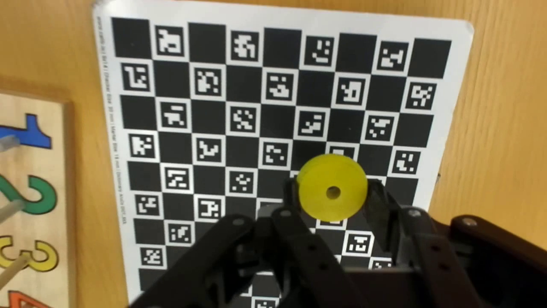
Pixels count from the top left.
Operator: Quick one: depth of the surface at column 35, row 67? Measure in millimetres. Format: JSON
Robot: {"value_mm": 175}
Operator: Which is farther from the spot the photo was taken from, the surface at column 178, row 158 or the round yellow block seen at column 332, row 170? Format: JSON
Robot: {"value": "surface at column 178, row 158"}
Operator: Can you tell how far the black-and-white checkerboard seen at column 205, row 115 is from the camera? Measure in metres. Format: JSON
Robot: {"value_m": 0.181}
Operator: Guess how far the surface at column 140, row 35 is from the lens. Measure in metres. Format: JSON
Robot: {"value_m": 0.166}
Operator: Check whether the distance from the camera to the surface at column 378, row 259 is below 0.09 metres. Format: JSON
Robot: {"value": false}
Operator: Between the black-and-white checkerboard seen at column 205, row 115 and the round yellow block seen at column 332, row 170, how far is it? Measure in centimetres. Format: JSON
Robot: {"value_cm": 7.9}
